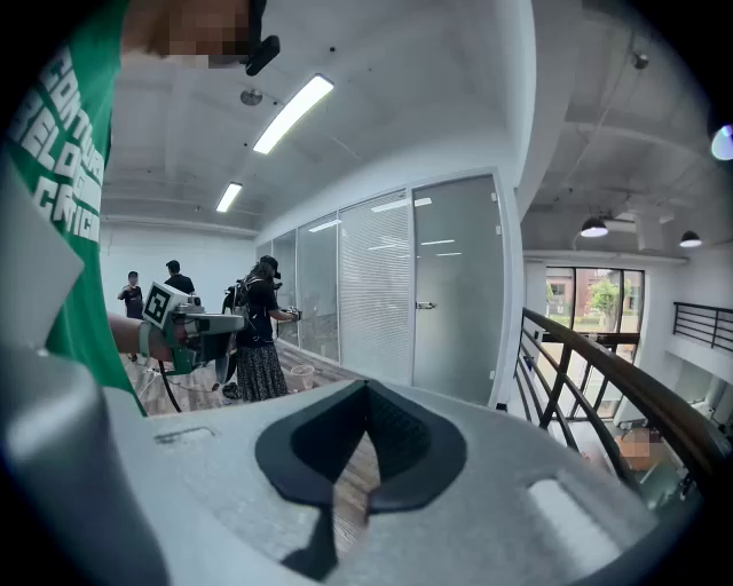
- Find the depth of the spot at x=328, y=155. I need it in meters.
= 2.362
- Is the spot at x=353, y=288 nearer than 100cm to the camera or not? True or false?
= false
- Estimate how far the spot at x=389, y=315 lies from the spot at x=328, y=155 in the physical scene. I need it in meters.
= 2.715
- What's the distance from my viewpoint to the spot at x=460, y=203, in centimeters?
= 141.6
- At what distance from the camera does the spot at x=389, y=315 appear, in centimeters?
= 188.2
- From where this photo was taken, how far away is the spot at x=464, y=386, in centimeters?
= 146.4
